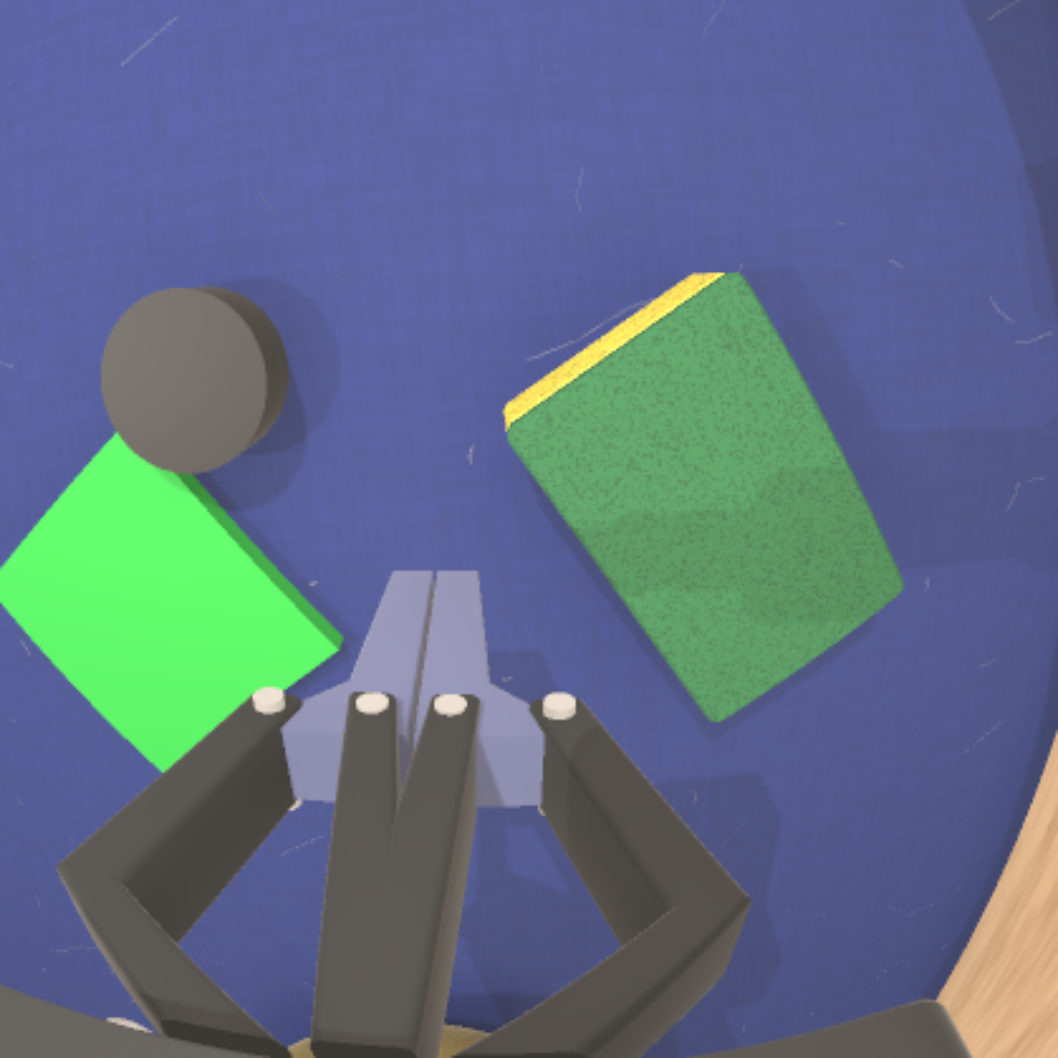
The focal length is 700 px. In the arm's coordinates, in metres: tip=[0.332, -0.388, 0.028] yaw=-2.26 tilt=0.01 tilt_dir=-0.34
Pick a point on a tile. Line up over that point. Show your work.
Tile: pixel (157, 604)
Going straight down, the gripper lands at: (449, 511)
Error right in the image ~ -0.094 m
Error up in the image ~ -0.031 m
Image right, in the arm's axes = (cos(yaw), sin(yaw)) = (cos(-2.26), sin(-2.26)) = (-0.636, -0.772)
Image up, in the arm's axes = (-sin(yaw), cos(yaw)) = (0.772, -0.636)
Move = error right * image right + error up * image up = -0.094 * (-0.636, -0.772) + (-0.031) * (0.772, -0.636) = (0.036, 0.092) m
Goal = tip + move = (0.332, -0.388) + (0.036, 0.092) = (0.368, -0.296) m
Distance to move = sqrt(0.036**2 + 0.092**2) = 0.099 m
Already lined up (within 0.02 m)? 0.099 >= 0.02, so no
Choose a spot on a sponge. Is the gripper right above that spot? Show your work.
Sponge: pixel (708, 491)
Going straight down, the gripper lands at: (449, 511)
Error right in the image ~ 0.065 m
Error up in the image ~ 0.015 m
Image right, in the arm's axes = (cos(yaw), sin(yaw)) = (cos(-2.26), sin(-2.26)) = (-0.636, -0.772)
Image up, in the arm's axes = (-sin(yaw), cos(yaw)) = (0.772, -0.636)
Move = error right * image right + error up * image up = 0.065 * (-0.636, -0.772) + 0.015 * (0.772, -0.636) = (-0.030, -0.060) m
Goal = tip + move = (0.332, -0.388) + (-0.030, -0.060) = (0.302, -0.448) m
Distance to move = sqrt((-0.030)**2 + (-0.060)**2) = 0.067 m
Lined up (within 0.02 m)? 0.067 >= 0.02, so no
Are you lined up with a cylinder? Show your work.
Cylinder: pixel (193, 377)
Going straight down, the gripper lands at: (449, 511)
Error right in the image ~ -0.067 m
Error up in the image ~ 0.043 m
Image right, in the arm's axes = (cos(yaw), sin(yaw)) = (cos(-2.26), sin(-2.26)) = (-0.636, -0.772)
Image up, in the arm's axes = (-sin(yaw), cos(yaw)) = (0.772, -0.636)
Move = error right * image right + error up * image up = -0.067 * (-0.636, -0.772) + 0.043 * (0.772, -0.636) = (0.076, 0.024) m
Goal = tip + move = (0.332, -0.388) + (0.076, 0.024) = (0.408, -0.364) m
Distance to move = sqrt(0.076**2 + 0.024**2) = 0.080 m
Lined up (within 0.02 m)? 0.080 >= 0.02, so no
